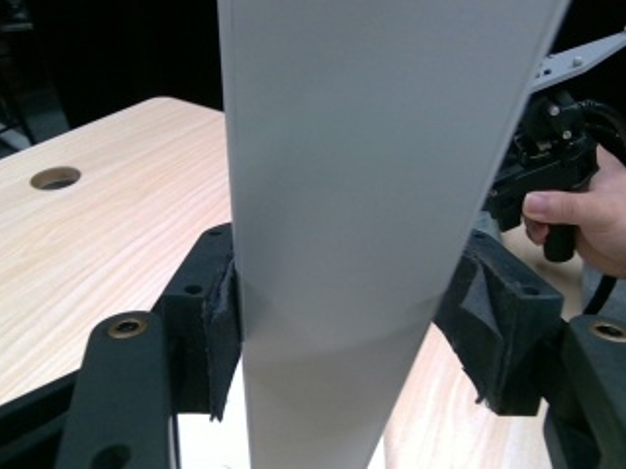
Compare the depth of point (190, 210) and point (308, 266); which is closer to the camera? Tell me briefly.
Answer: Point (308, 266), I think.
Depth reading at the white post located at (343, 196)? Tell me briefly.
Answer: The depth is 7.1 centimeters.
Check whether point (63, 368) lies at a greater depth than point (513, 305). Reply YES or NO.
Answer: YES
